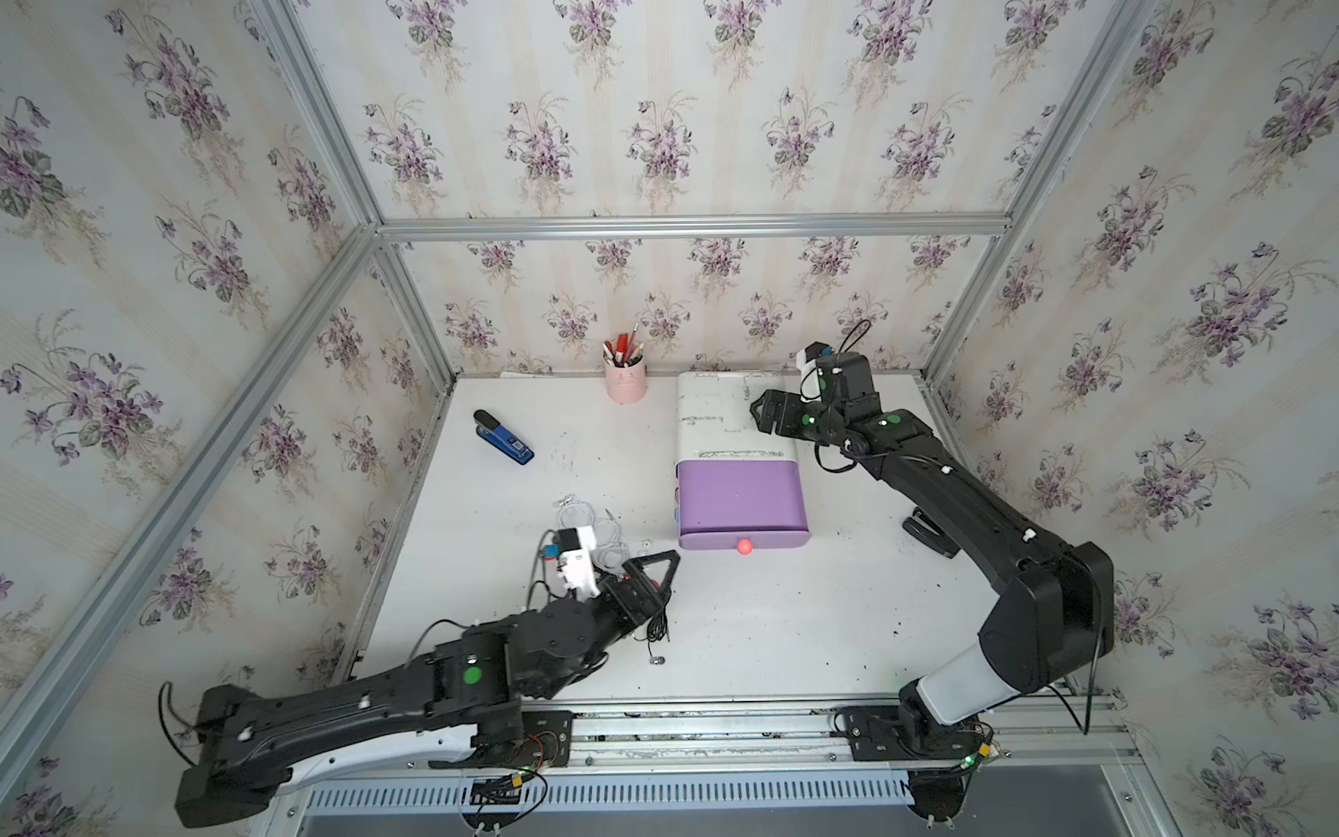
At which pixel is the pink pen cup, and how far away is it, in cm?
(626, 382), 111.6 cm
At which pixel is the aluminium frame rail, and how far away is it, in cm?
(390, 230), 94.9 cm
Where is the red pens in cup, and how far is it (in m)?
(621, 352), 1.131 m
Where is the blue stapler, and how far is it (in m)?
(489, 429), 1.071 m
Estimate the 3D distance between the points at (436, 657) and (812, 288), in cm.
96.3
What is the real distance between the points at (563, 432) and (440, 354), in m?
0.364
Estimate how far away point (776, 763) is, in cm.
73.4
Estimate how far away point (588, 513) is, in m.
0.989
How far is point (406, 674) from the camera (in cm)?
49.6
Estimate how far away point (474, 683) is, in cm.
49.3
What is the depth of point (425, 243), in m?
1.005
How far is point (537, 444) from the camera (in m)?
1.103
